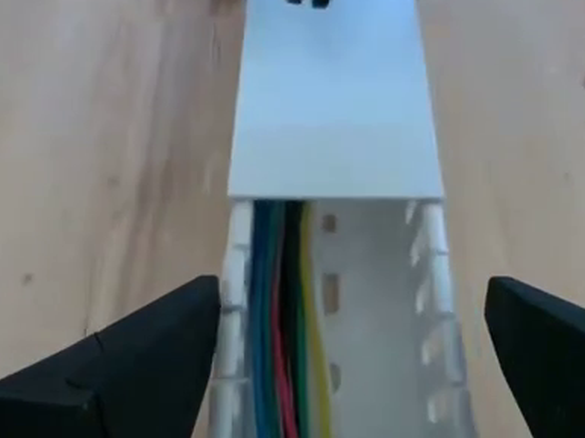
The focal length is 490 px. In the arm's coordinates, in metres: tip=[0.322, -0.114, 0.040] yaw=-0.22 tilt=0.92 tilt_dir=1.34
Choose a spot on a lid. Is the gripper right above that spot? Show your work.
Lid: pixel (332, 108)
Where the gripper would land: (344, 360)
Error right in the image ≈ -0.004 m
Error up in the image ≈ 0.048 m
Image right, in the arm's axes = (cos(yaw), sin(yaw)) = (cos(-0.22), sin(-0.22)) = (0.976, -0.218)
Image up, in the arm's axes = (-sin(yaw), cos(yaw)) = (0.218, 0.976)
Move = error right * image right + error up * image up = -0.004 * (0.976, -0.218) + 0.048 * (0.218, 0.976) = (0.007, 0.048) m
Goal = tip + move = (0.322, -0.114) + (0.007, 0.048) = (0.329, -0.066) m
Distance to move = sqrt(0.007^2 + 0.048^2) = 0.049 m
Lined up (within 0.02 m)? 0.049 >= 0.02, so no
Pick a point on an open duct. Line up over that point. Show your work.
Open duct: pixel (417, 381)
Where the gripper would land: (344, 360)
Error right in the image ≈ 0.021 m
Error up in the image ≈ -0.006 m
Image right, in the arm's axes = (cos(yaw), sin(yaw)) = (cos(-0.22), sin(-0.22)) = (0.976, -0.218)
Image up, in the arm's axes = (-sin(yaw), cos(yaw)) = (0.218, 0.976)
Move = error right * image right + error up * image up = 0.021 * (0.976, -0.218) + (-0.006) * (0.218, 0.976) = (0.019, -0.010) m
Goal = tip + move = (0.322, -0.114) + (0.019, -0.010) = (0.341, -0.124) m
Distance to move = sqrt(0.019^2 + (-0.010)^2) = 0.021 m
Lined up to begin with (within 0.02 m)? 0.021 >= 0.02, so no
